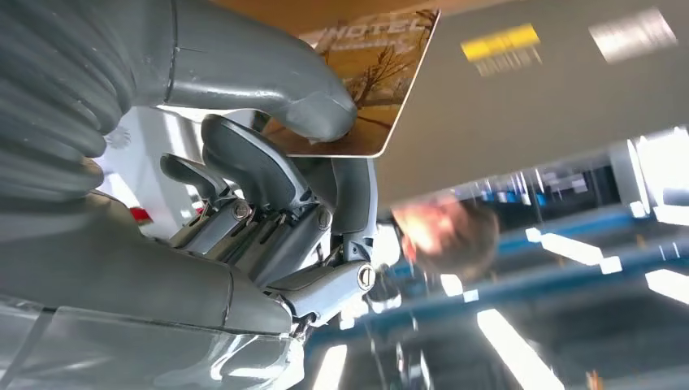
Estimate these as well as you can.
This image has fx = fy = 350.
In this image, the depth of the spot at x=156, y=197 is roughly 1371 mm.
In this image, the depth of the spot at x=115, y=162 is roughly 1396 mm.
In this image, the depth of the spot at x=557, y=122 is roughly 324 mm.
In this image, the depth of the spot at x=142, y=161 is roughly 1371 mm.
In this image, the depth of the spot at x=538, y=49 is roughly 346 mm.
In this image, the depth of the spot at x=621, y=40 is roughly 331 mm.
